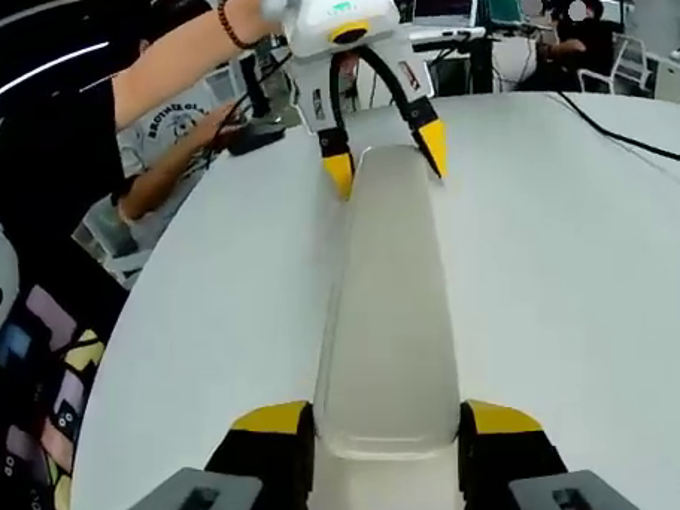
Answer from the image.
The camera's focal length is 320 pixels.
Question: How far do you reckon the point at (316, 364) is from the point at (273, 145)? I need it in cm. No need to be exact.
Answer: 38 cm.

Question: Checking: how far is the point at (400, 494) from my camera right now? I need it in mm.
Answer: 100 mm.

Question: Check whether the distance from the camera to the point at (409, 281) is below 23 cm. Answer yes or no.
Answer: Yes.

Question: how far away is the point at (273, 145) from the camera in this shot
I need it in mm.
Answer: 449 mm.

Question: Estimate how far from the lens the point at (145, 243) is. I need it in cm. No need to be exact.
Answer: 66 cm.

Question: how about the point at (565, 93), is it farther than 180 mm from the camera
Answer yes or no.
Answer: Yes.

